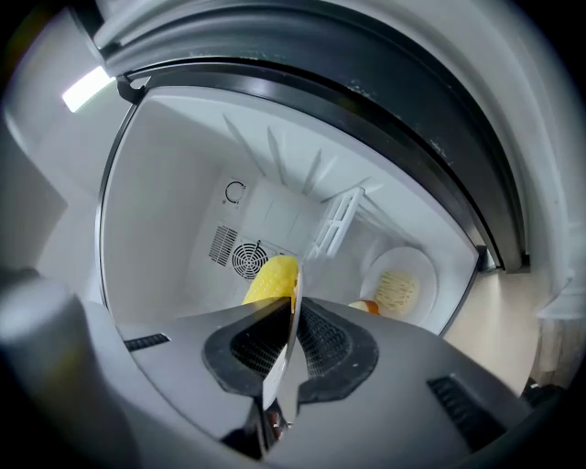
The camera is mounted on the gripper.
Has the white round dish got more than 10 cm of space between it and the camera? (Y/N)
Y
